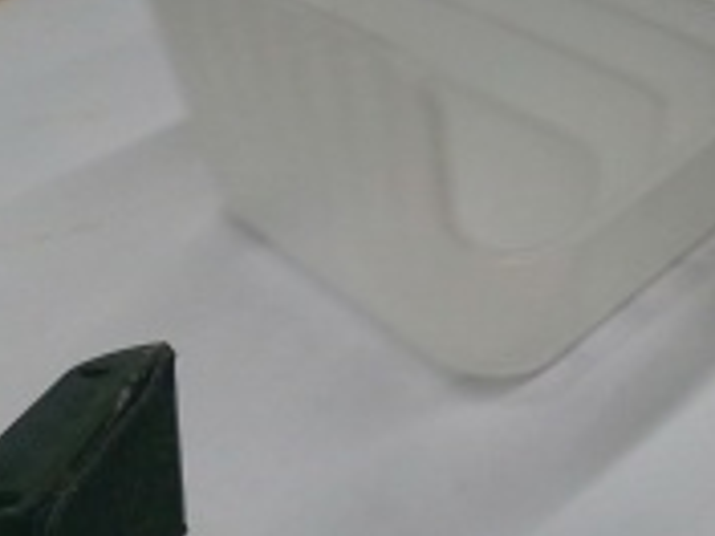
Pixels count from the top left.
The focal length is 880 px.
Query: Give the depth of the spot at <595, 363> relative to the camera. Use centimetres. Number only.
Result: 22.9
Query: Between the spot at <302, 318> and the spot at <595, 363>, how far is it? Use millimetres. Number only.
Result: 82
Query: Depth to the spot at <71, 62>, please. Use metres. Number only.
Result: 0.376
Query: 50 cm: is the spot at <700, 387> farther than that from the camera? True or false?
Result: False
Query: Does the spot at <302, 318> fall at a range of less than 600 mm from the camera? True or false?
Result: True
